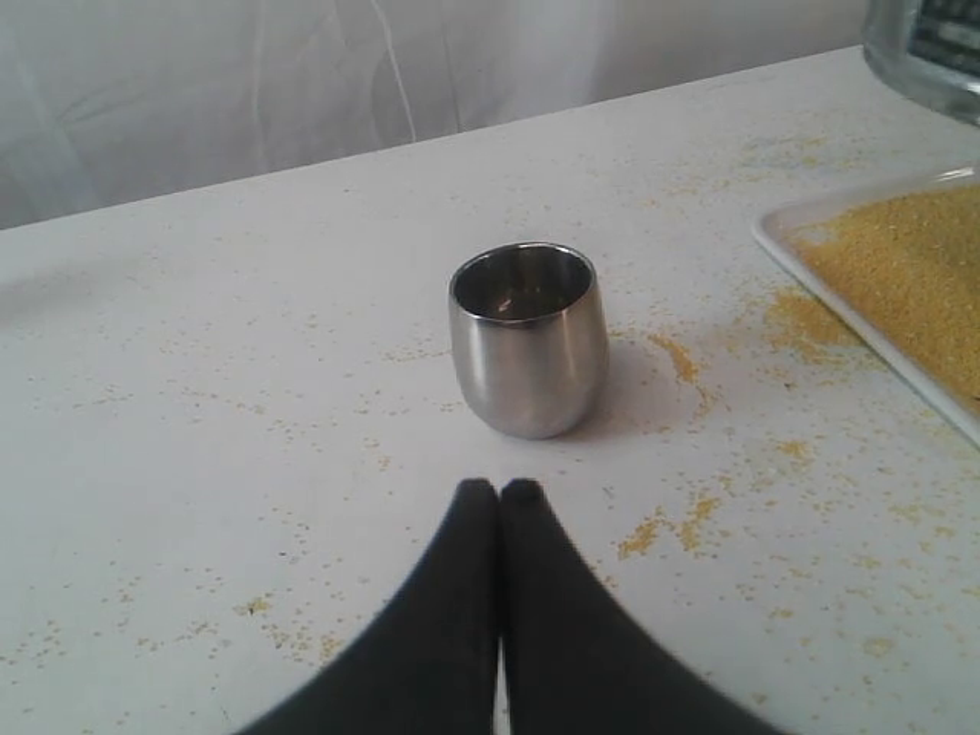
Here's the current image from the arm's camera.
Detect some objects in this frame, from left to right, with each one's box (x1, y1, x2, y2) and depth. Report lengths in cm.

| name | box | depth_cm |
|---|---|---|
| stainless steel cup | [449, 242, 608, 439] | 30.6 |
| white tray | [752, 167, 980, 447] | 48.1 |

